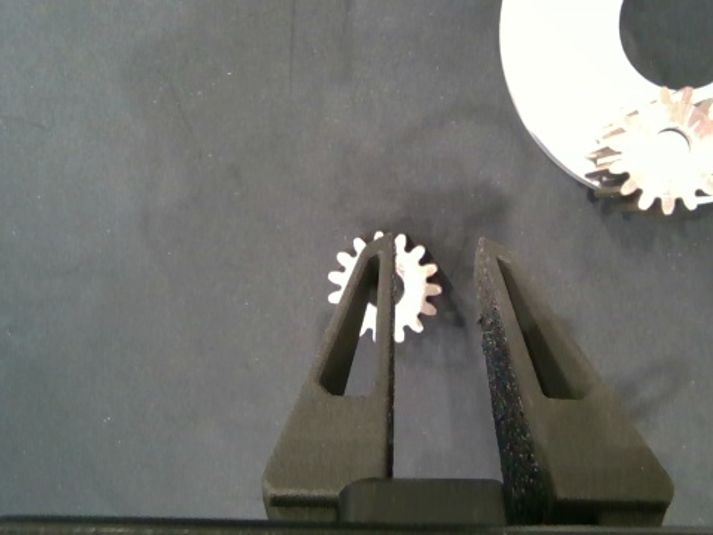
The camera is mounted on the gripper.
Given the spot at 667,491 and the spot at 712,416, the farther one from the lens is the spot at 712,416.
The spot at 2,135 lies at roughly 223 millimeters from the camera.
The picture puts the spot at 9,324 at a depth of 232 millimeters.
Measured from the camera, the spot at 580,479 is 65 millimeters away.
